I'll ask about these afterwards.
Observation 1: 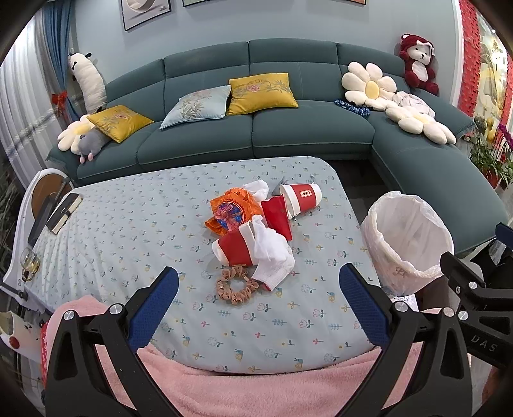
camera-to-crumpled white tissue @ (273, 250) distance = 0.335 m
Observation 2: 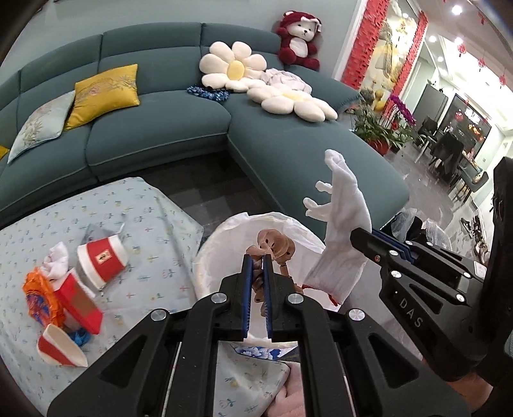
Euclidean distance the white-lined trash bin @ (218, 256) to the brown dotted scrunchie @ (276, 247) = 0.244 m
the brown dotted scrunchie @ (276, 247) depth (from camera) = 0.149 m
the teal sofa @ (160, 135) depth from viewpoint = 0.724 m
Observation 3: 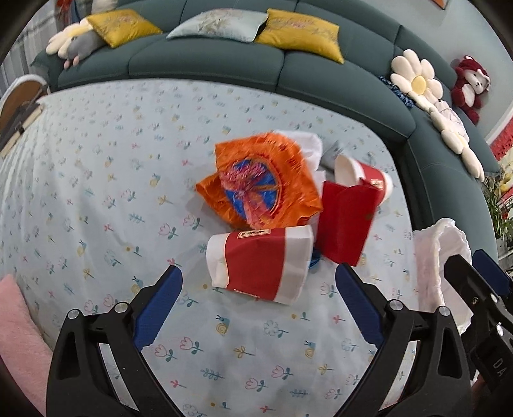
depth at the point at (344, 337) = 0.179 m
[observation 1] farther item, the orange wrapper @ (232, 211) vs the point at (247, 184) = the point at (247, 184)
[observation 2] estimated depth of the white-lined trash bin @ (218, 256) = 0.368 m
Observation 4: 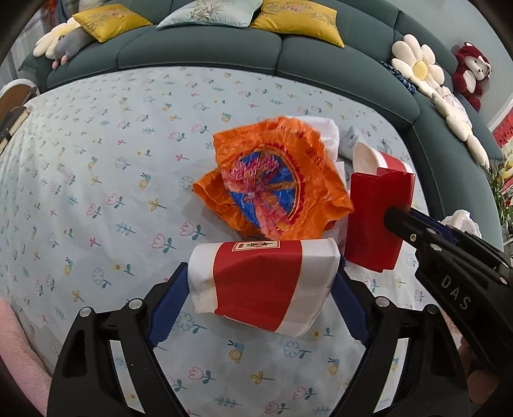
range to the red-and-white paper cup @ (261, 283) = 0.106 m
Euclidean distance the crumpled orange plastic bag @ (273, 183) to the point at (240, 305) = 0.096 m
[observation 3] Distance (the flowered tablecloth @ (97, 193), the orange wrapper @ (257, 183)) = 0.222 m
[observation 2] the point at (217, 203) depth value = 1.006 m
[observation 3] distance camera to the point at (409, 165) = 0.699 m
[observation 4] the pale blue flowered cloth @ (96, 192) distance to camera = 0.173 m
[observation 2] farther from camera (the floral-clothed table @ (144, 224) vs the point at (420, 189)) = the point at (420, 189)
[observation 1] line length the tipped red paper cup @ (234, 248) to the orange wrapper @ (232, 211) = 0.090 m
